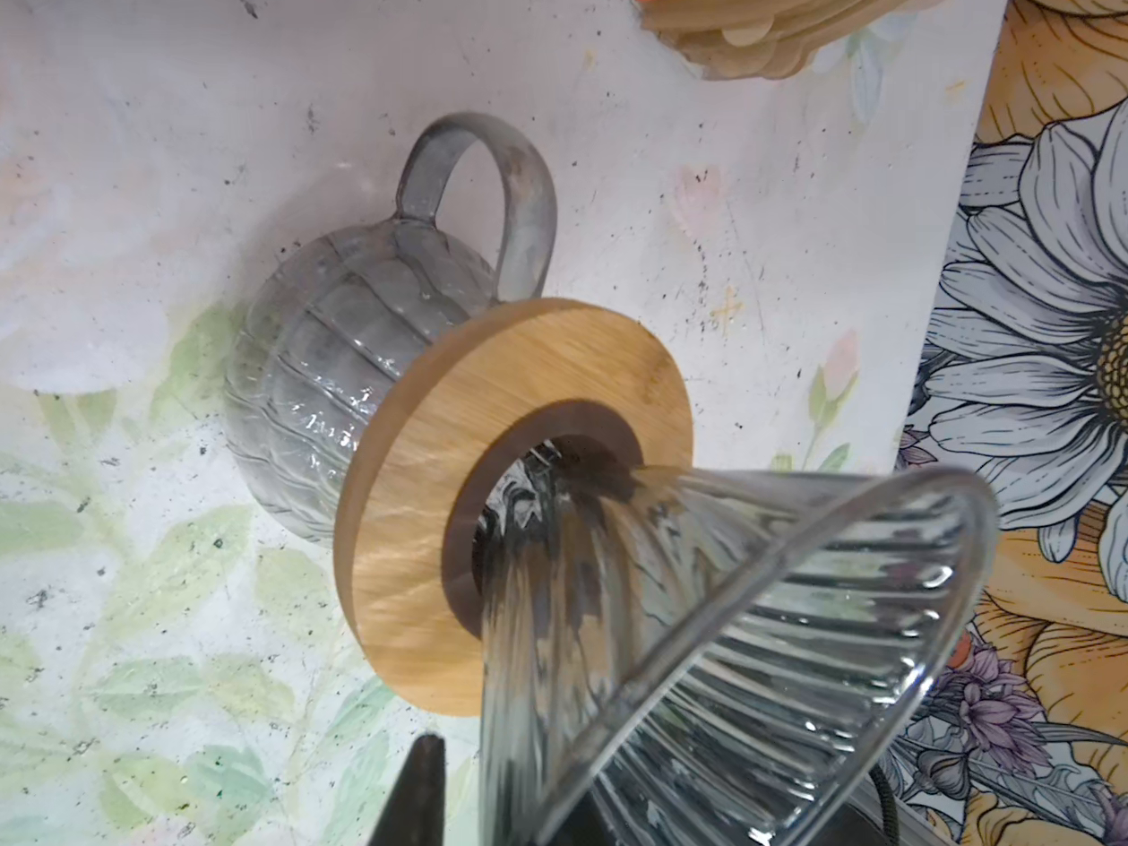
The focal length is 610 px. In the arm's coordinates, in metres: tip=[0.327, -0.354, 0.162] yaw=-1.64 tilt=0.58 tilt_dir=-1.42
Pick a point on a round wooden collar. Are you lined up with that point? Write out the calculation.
Round wooden collar: at (546, 370)
Spot straight below the gripper: (380, 626)
Offset right in the image ≈ 0.041 m
Offset up in the image ≈ 0.047 m
Image right, in the arm's axes = (cos(yaw), sin(yaw)) = (cos(-1.64), sin(-1.64)) = (-0.069, -0.998)
Image up, in the arm's axes = (-sin(yaw), cos(yaw)) = (0.998, -0.069)
Move = offset right × image right + offset up × image up = 0.041 × (-0.069, -0.998) + 0.047 × (0.998, -0.069) = (0.044, -0.044) m
New position = tip + move = (0.327, -0.354) + (0.044, -0.044) = (0.371, -0.398) m
Length of the move = √(0.044² + (-0.044)²) = 0.062 m
Lined up (within 0.02 m)? 0.062 ≥ 0.02, so no
